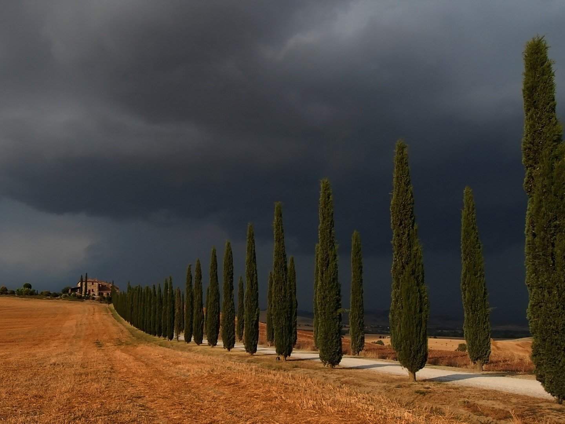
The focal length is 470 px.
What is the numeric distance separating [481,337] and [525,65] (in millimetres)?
13917

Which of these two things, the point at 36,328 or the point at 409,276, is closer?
the point at 409,276

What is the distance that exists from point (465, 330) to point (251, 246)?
1600 cm

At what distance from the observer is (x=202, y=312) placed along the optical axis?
143 feet

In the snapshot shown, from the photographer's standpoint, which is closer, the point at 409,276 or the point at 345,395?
the point at 345,395

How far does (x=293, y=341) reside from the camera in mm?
31850

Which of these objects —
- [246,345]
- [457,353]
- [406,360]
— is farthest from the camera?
[457,353]

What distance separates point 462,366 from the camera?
2671cm

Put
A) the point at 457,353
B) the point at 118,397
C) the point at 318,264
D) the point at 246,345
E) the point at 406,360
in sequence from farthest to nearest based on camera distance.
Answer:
1. the point at 457,353
2. the point at 246,345
3. the point at 318,264
4. the point at 406,360
5. the point at 118,397

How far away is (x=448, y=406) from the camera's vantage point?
1283 centimetres

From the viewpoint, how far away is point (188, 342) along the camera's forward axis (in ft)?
151

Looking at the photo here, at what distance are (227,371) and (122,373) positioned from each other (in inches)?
209

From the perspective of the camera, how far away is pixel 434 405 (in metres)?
13.1

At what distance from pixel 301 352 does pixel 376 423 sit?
26.3 meters

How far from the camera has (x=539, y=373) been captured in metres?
13.7

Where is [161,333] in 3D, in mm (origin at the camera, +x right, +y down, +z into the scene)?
(-14727, 14758, 56754)

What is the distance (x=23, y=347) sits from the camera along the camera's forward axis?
41.5m

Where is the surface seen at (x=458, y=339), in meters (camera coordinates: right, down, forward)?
(24.05, 17.49, 65.41)

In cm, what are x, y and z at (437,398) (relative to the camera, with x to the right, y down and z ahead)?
(456, 552, 1410)

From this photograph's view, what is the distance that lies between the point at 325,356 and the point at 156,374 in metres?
8.32

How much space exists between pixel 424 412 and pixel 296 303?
19.3 metres

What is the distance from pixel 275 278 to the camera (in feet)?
96.0

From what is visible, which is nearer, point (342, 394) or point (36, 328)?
point (342, 394)
